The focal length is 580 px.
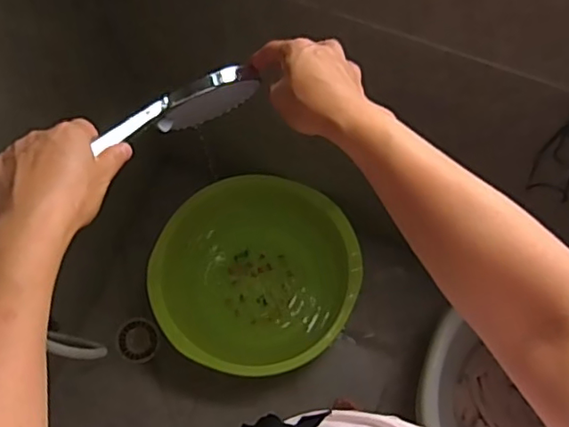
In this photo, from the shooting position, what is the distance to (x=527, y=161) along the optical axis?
85.1 cm

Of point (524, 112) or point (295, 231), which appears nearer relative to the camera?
point (524, 112)

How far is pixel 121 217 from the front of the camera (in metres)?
1.41

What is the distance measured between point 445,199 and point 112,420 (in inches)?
45.17

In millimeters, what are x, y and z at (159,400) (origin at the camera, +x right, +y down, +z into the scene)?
(-298, 447, 1310)

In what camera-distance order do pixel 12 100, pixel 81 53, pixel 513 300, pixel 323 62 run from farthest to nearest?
pixel 81 53 → pixel 12 100 → pixel 323 62 → pixel 513 300

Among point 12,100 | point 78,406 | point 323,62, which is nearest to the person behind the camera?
point 323,62

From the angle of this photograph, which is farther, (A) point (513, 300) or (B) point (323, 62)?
(B) point (323, 62)

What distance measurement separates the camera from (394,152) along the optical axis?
15.59 inches

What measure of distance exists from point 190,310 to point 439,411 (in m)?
0.58

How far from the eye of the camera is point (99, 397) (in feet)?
4.23

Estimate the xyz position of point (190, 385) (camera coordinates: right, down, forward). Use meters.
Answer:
(-0.228, 0.414, 1.326)

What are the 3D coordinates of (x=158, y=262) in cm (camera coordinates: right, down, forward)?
(-28.2, 11.3, 125.1)

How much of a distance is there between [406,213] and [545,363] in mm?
130

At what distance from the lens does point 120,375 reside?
4.320 ft

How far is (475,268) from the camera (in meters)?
0.35

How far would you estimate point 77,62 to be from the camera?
0.96 meters

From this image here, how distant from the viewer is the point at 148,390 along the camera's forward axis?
51.74 inches

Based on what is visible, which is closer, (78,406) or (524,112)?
(524,112)

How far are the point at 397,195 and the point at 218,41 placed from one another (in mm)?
568

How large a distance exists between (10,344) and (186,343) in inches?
35.95

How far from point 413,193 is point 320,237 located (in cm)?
96.8

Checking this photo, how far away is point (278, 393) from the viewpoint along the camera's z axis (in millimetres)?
1303
